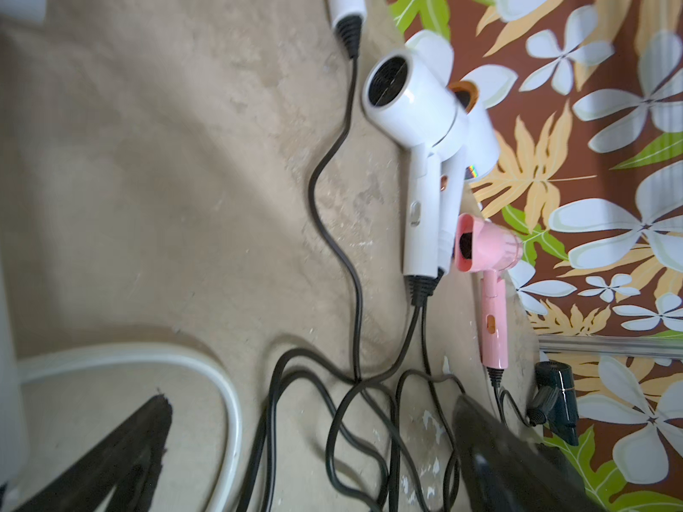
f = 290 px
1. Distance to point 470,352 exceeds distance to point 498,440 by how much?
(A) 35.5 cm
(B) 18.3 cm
A
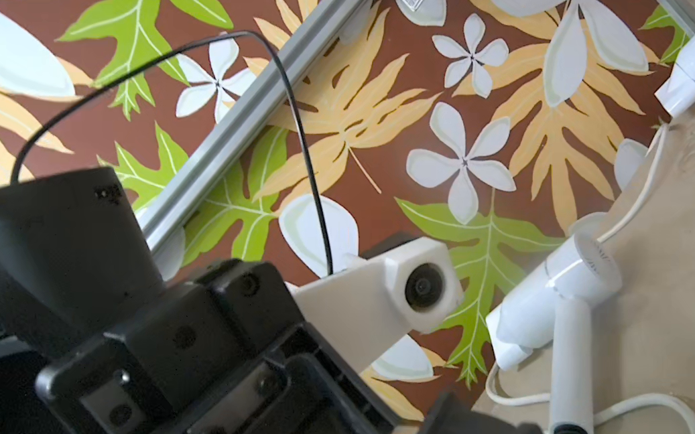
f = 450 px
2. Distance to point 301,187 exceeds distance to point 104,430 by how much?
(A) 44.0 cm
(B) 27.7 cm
A
